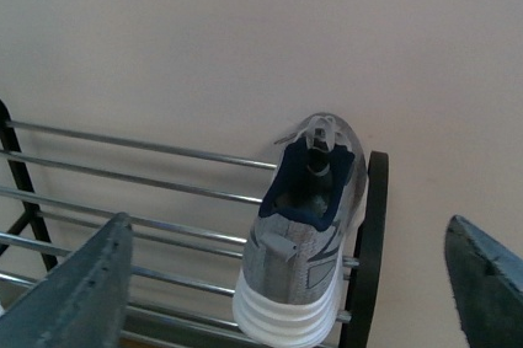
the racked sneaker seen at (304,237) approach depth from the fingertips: 6.9 inches
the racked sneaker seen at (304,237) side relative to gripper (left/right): right
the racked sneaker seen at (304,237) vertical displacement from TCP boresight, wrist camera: 6.7 inches down
